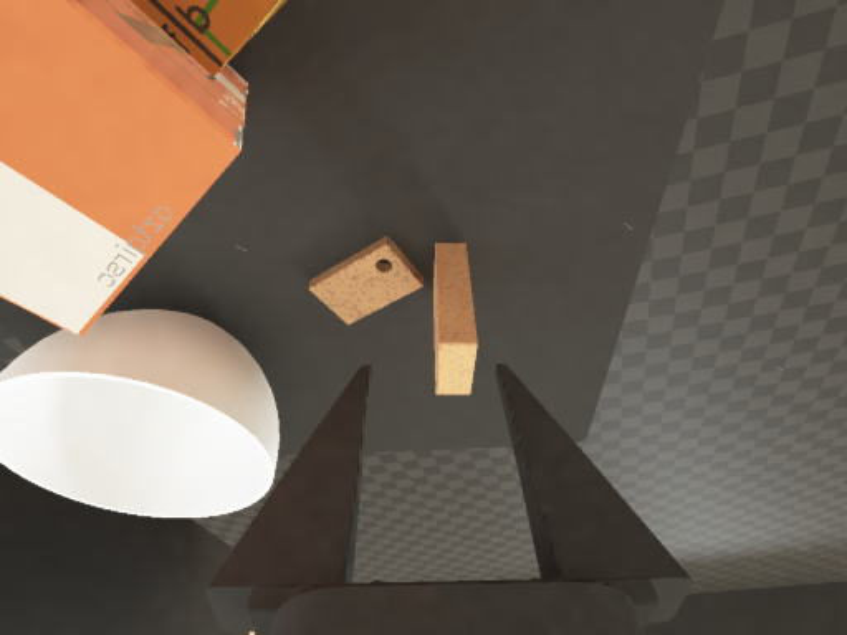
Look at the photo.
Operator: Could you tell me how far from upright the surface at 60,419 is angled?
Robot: roughly 19 deg
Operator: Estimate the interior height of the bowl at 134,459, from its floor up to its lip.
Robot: roughly 0.078 metres
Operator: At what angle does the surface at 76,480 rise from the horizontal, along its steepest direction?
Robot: roughly 87 deg
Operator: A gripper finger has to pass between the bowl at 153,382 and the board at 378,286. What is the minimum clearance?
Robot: roughly 0.058 metres
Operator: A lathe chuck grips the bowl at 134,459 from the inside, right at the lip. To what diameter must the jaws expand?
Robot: roughly 0.156 metres
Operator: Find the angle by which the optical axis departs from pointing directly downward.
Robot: roughly 44 deg
